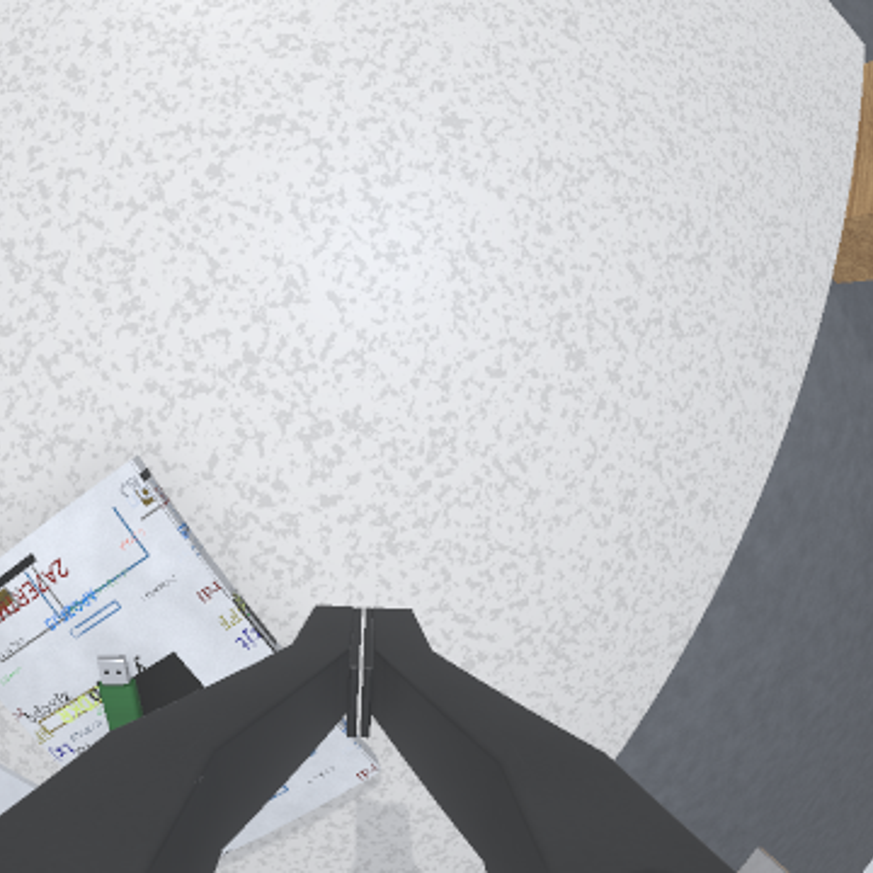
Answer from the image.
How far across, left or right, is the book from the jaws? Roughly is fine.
94 mm left

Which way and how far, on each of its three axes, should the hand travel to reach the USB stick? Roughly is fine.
103 mm left, then 56 mm down, then 71 mm forward

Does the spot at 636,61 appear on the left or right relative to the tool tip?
right

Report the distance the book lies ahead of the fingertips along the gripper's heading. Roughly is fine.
about 77 mm

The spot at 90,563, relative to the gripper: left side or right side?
left

